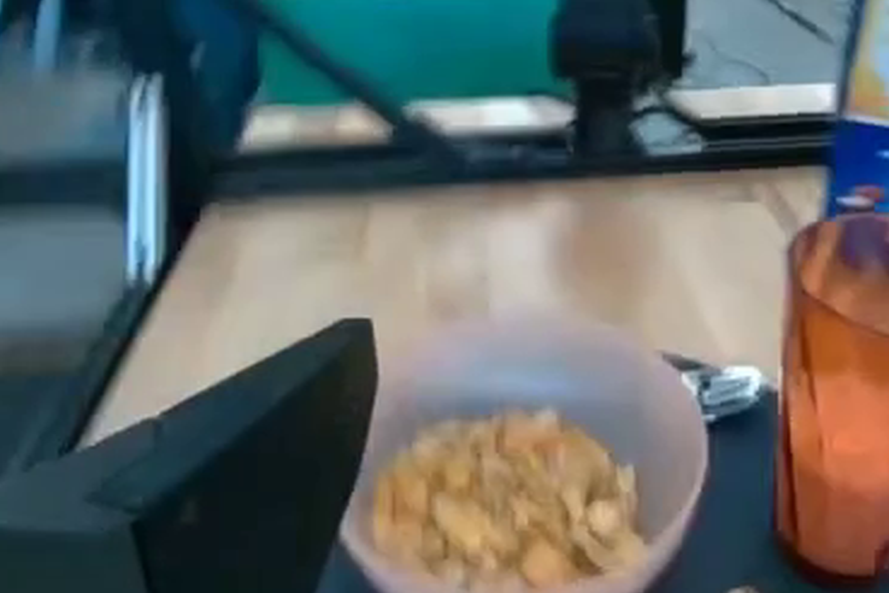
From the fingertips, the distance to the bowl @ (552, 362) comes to 0.332 meters.
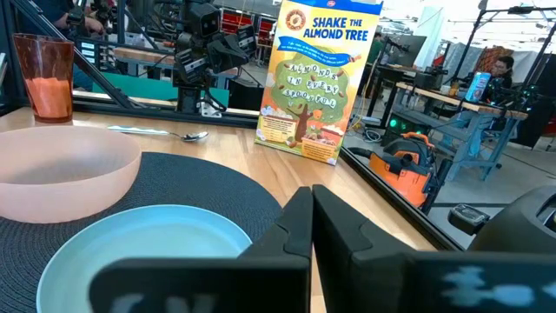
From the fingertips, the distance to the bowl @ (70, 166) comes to 0.409 meters.
